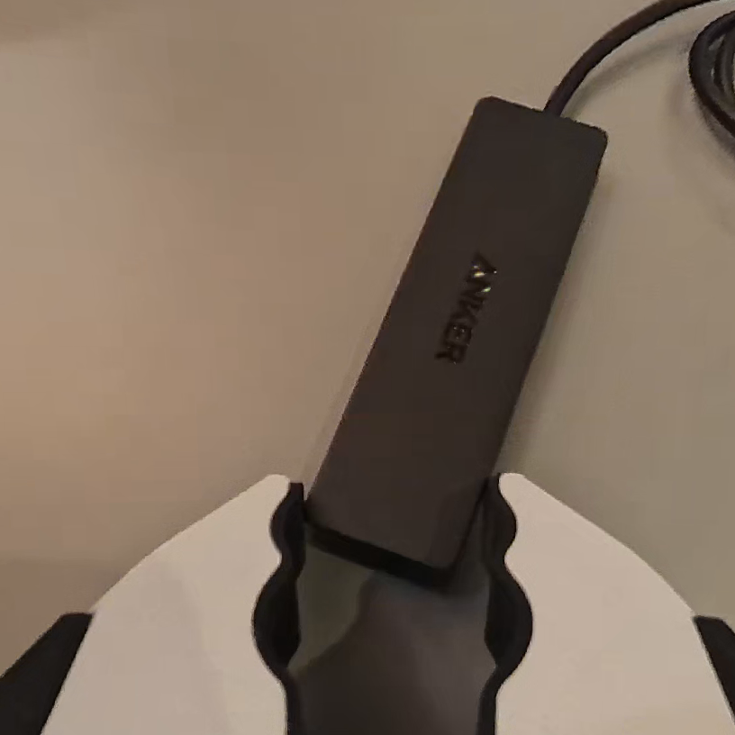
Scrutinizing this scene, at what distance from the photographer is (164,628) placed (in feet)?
0.281

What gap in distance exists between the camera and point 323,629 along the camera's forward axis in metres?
0.138

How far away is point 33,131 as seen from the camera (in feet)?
0.635

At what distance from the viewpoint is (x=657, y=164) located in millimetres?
185

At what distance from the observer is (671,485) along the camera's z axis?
0.150 meters

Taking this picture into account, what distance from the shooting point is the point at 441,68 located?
0.653 feet
